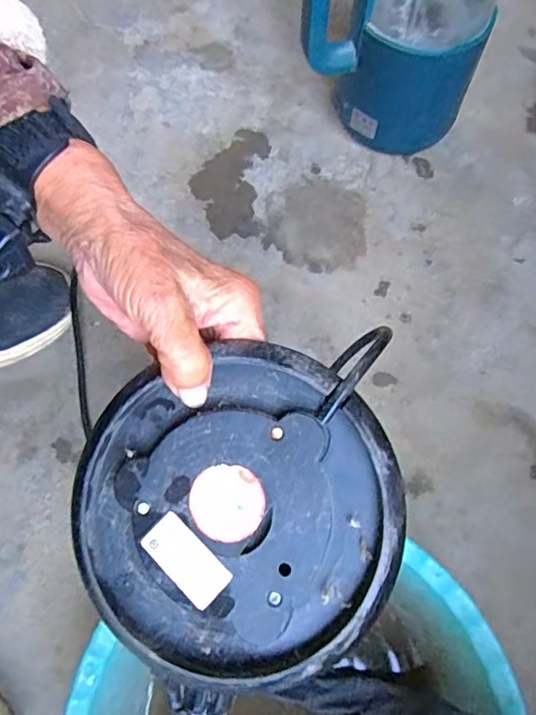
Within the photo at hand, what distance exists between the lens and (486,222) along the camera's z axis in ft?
1.807

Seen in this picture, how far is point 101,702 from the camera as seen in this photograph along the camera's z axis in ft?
1.233

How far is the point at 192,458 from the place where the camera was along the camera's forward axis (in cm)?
26.3

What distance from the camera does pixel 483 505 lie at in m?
0.473

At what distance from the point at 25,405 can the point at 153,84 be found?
38.8 centimetres

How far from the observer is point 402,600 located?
413 millimetres

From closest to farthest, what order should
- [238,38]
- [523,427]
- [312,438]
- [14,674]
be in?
[312,438]
[14,674]
[523,427]
[238,38]

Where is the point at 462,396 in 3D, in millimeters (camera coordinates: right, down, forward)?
(172, 32, 503)

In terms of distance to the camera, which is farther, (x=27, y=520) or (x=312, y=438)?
(x=27, y=520)

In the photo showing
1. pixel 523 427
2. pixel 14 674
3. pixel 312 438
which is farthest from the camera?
pixel 523 427

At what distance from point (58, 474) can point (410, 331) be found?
0.337m

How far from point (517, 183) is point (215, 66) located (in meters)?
0.363

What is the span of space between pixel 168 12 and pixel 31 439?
20.88 inches

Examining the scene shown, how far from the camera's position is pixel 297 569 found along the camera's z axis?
25.5cm

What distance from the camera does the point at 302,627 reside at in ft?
0.854

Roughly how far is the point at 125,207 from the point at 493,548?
0.387 meters

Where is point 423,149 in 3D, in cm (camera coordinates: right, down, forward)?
(16.3, -22.2, 57.4)

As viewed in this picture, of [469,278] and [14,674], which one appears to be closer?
[14,674]

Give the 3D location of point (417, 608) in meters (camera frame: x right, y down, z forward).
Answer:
(0.102, 0.170, 0.403)

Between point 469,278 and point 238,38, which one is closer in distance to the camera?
point 469,278

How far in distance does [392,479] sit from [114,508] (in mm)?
131

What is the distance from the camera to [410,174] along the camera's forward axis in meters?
0.572

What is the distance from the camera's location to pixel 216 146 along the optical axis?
589 millimetres
